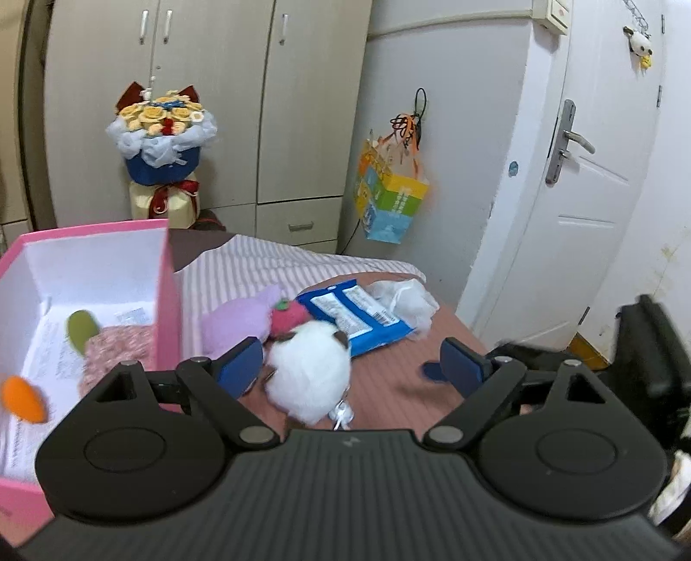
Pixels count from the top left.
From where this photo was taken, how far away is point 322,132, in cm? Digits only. 105.9
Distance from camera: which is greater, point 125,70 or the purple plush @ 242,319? point 125,70
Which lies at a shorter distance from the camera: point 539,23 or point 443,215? point 539,23
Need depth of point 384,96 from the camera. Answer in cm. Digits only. 97.0
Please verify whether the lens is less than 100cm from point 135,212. Yes.
